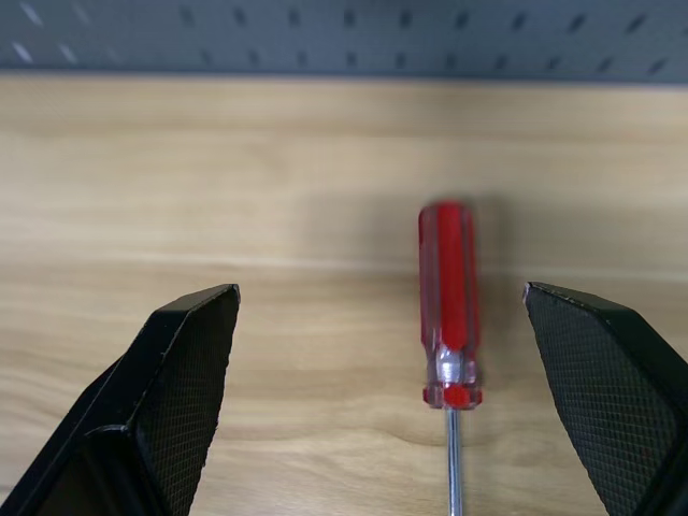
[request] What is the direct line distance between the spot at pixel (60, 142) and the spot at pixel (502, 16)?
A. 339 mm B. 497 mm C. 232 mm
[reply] C. 232 mm
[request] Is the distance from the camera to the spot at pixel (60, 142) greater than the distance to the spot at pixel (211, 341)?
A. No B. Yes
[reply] B. Yes
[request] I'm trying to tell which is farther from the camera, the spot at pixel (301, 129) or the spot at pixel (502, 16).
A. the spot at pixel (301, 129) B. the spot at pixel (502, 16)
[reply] A. the spot at pixel (301, 129)
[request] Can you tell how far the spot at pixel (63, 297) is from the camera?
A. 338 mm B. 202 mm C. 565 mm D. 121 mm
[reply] B. 202 mm
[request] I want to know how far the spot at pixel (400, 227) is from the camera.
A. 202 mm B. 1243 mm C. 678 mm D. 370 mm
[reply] A. 202 mm
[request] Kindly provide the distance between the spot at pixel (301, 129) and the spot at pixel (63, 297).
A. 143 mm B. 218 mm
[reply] A. 143 mm
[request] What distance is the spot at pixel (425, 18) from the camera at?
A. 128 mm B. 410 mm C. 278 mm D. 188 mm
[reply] D. 188 mm
